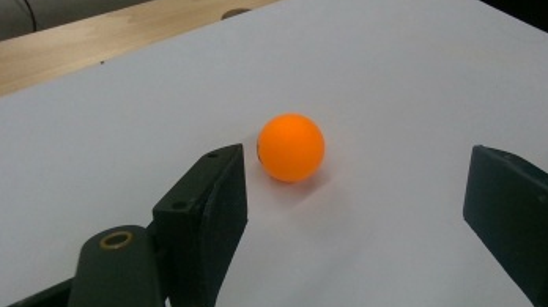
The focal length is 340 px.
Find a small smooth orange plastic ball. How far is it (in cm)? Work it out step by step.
Location: (292, 147)
Edges: (290, 114), (290, 181)
Size in the image = 181 - 114 = 67 px
Physical size ≈ 3.9 cm
Distance from the camera = focal length · physical size / size in the image = 340 · 3.9 / 67 = 19.8 cm
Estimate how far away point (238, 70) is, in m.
0.276
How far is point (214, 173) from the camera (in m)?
0.083
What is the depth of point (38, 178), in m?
0.194
